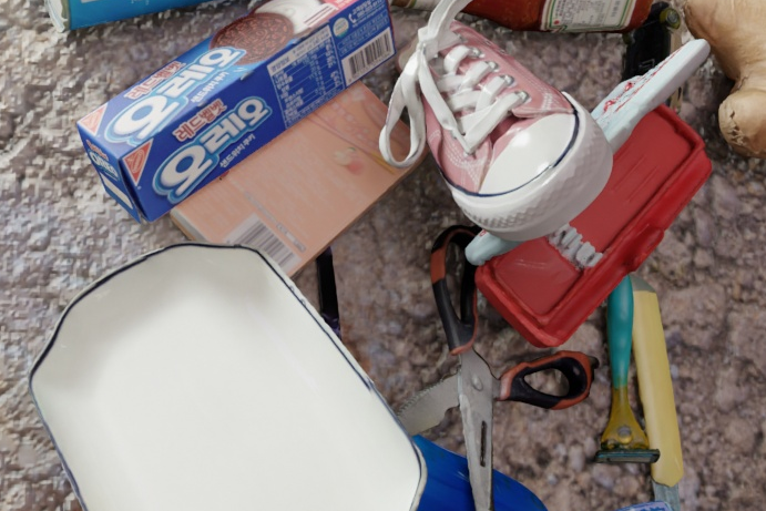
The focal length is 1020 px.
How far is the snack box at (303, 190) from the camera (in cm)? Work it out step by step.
Opposite edges: (188, 237), (384, 104)
Real span parallel to the image plane ≈ 15.3 cm
Span in pixels = sqrt((384 - 188)^2 + (237 - 104)^2) = 237 px
Depth = focal length * real span / span in pixels = 1020 * 15.3 / 237 = 65.8 cm
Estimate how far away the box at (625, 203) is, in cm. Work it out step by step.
Opposite edges: (709, 48), (483, 295)
Real span parallel to the image plane ≈ 21.4 cm
Span in pixels = sqrt((709 - 483)^2 + (295 - 48)^2) = 335 px
Depth = focal length * real span / span in pixels = 1020 * 21.4 / 335 = 65.2 cm
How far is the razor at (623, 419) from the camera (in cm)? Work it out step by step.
Opposite edges: (626, 277), (625, 463)
Real span parallel to the image plane ≈ 12.7 cm
Span in pixels = sqrt((626 - 625)^2 + (463 - 277)^2) = 186 px
Depth = focal length * real span / span in pixels = 1020 * 12.7 / 186 = 69.6 cm
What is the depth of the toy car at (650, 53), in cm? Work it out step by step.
Opposite edges: (670, 4), (669, 104)
Real span parallel to the image plane ≈ 7.4 cm
Span in pixels = sqrt((670 - 669)^2 + (104 - 4)^2) = 100 px
Depth = focal length * real span / span in pixels = 1020 * 7.4 / 100 = 75.5 cm
